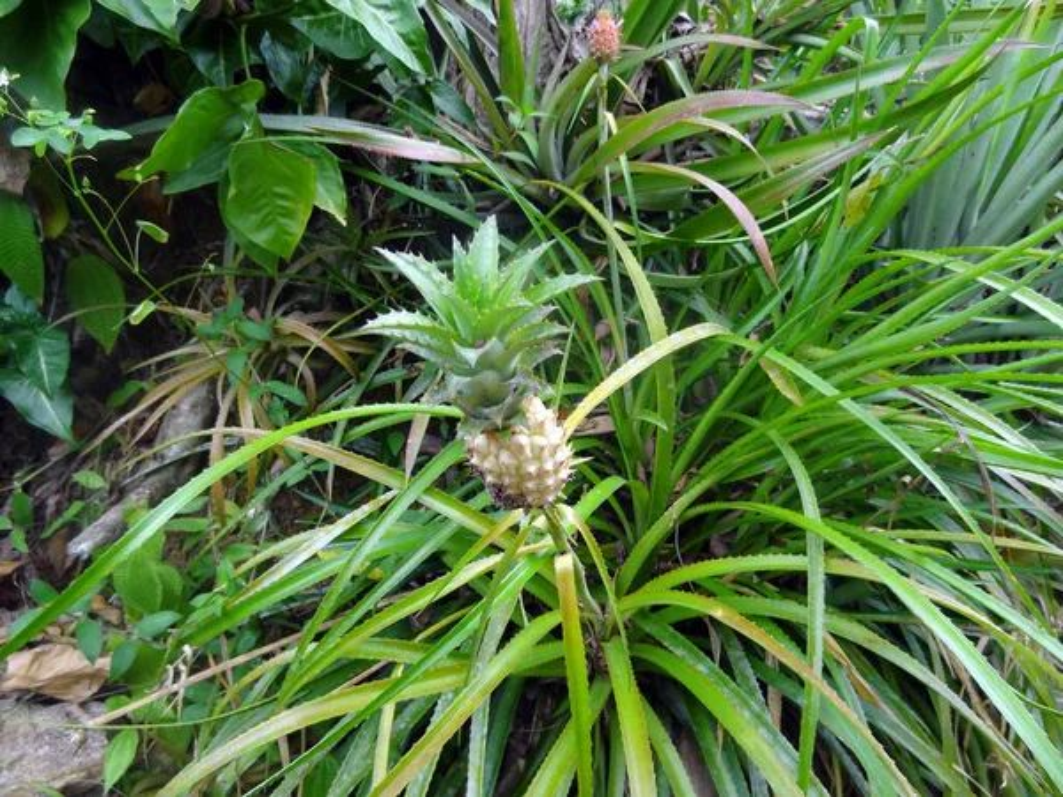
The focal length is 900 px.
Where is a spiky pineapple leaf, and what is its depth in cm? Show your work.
Location: (415, 335)
Opposite edges: (372, 319), (454, 353)
Span in the image = √((454 − 372)² + (353 − 319)²) = 89 px
Physical span ≈ 6.1 cm
Distance from the camera = focal length × physical span ÷ span in the image = 900 × 6.1 ÷ 89 = 61.7 cm
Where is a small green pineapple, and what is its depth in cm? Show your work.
Location: (493, 360)
Opposite edges: (454, 243), (539, 505)
Span in the image = √((539 − 454)² + (505 − 243)²) = 275 px
Physical span ≈ 19.3 cm
Distance from the camera = focal length × physical span ÷ span in the image = 900 × 19.3 ÷ 275 = 63.2 cm
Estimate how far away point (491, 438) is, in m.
0.639
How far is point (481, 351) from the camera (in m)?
0.602
